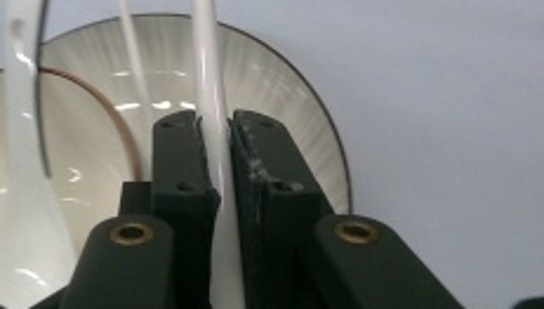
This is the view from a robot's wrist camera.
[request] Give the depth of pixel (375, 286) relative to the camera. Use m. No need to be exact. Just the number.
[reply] 0.07
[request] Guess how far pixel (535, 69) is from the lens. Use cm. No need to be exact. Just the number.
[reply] 23
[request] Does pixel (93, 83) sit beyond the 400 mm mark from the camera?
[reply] nope
